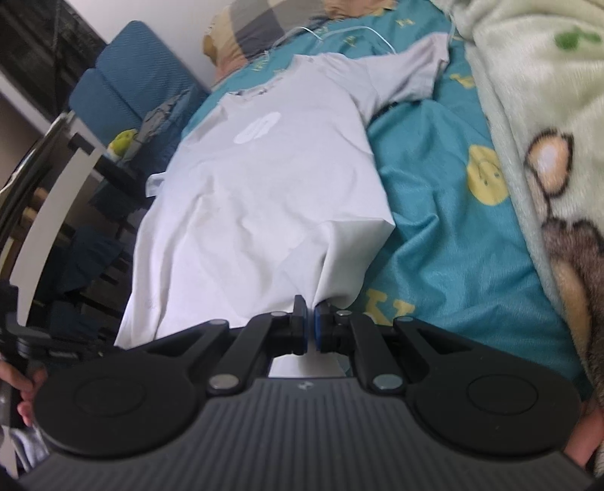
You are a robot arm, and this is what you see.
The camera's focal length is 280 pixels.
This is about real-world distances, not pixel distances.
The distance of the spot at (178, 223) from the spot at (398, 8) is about 785 mm.
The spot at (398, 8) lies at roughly 569 mm from the camera.
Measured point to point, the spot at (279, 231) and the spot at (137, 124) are 1398 mm apart.
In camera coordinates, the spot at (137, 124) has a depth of 1218 mm.
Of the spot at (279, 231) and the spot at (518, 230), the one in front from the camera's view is the spot at (518, 230).
